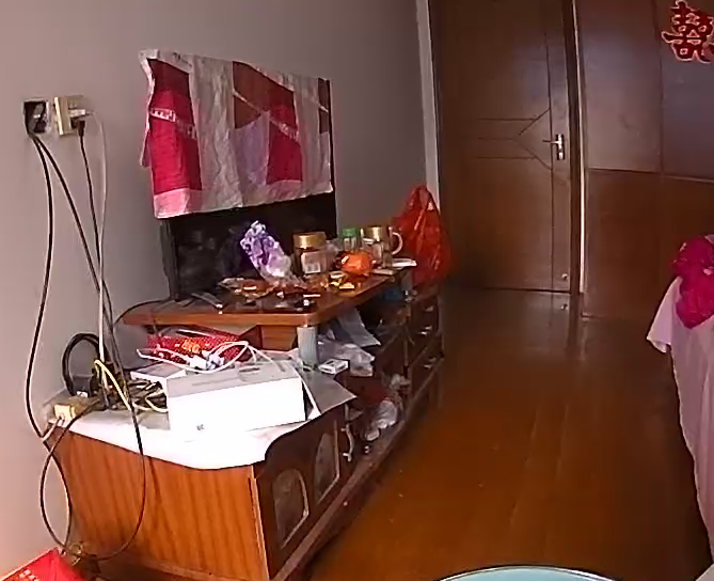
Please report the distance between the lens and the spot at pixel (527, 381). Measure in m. 2.521
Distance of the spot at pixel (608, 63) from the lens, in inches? 125.5
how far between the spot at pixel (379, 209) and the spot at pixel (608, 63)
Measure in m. 1.469
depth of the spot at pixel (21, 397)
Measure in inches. 46.5
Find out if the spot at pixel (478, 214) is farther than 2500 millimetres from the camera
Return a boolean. True
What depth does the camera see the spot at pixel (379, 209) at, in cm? 336.0
